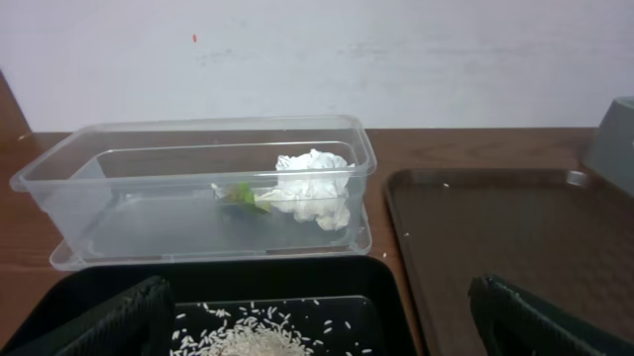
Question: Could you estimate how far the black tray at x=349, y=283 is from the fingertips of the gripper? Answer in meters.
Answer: roughly 0.199 m

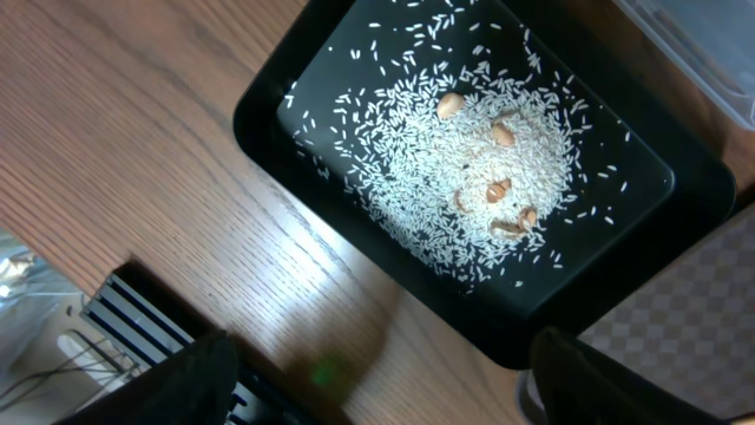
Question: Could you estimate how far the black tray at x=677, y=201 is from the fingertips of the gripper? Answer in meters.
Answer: roughly 0.262 m

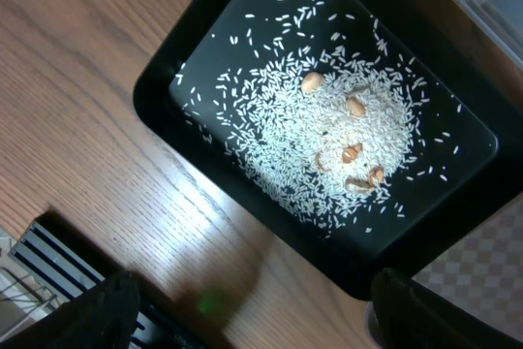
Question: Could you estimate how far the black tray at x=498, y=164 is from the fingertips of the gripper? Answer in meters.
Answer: roughly 0.262 m

